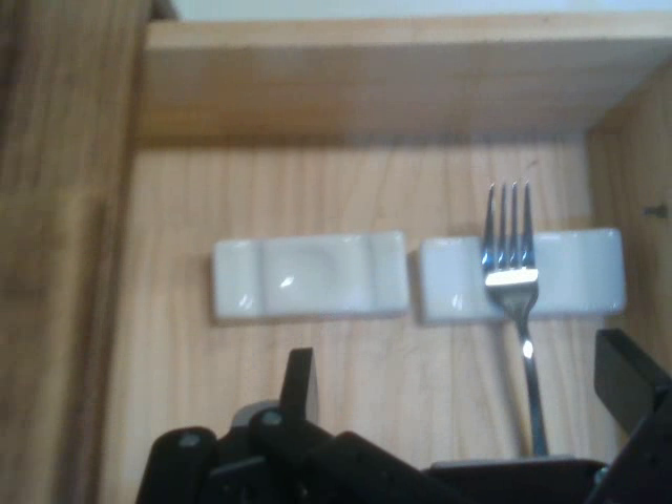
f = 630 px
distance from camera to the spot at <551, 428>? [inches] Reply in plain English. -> From the lens, the spot at <551, 428> is about 12.8 inches away.
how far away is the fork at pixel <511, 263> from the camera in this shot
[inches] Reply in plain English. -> Along the camera's viewing axis, the fork at pixel <511, 263> is 12.8 inches out.
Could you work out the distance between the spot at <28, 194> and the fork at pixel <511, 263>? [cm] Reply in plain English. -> Measured in 3D, the distance from the spot at <28, 194> to the fork at pixel <511, 263> is 22.5 centimeters.
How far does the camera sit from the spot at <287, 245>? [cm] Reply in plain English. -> In camera coordinates, the spot at <287, 245> has a depth of 33.4 centimeters.
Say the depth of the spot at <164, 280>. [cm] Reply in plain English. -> Seen from the camera, the spot at <164, 280> lies at a depth of 35.2 centimeters.
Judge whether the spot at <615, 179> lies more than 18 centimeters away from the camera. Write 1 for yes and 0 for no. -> 1
